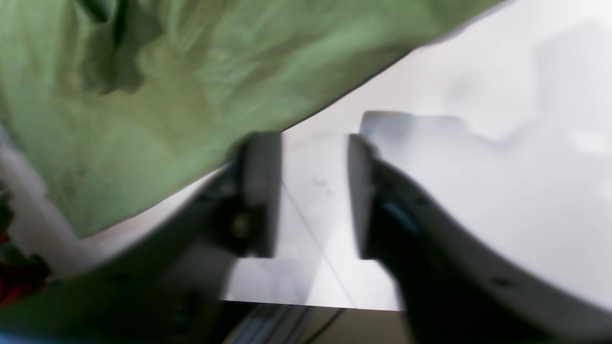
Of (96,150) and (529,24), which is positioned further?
(96,150)

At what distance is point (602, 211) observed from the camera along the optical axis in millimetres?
131

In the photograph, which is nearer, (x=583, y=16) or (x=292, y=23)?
(x=583, y=16)

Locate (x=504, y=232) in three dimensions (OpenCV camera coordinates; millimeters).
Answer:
(111, 33, 157)

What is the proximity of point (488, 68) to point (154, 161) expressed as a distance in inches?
11.68

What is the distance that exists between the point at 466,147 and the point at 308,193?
11.0 cm

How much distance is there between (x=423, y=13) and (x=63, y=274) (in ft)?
3.58

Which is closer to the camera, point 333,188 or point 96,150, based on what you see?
point 333,188

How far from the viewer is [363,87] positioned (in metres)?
0.16

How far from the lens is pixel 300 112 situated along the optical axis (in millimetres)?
185

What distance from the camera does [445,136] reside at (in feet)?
0.49

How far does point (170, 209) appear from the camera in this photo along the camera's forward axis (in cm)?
33.4

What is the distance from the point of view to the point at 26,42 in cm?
31.8

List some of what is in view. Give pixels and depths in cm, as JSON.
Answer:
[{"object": "shirt", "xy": [157, 82], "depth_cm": 24.2}]

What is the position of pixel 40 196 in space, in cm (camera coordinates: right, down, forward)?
(-52.2, 4.9, 57.1)

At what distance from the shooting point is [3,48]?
0.35 meters

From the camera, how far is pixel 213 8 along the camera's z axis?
0.18 m

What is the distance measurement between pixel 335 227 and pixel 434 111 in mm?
112
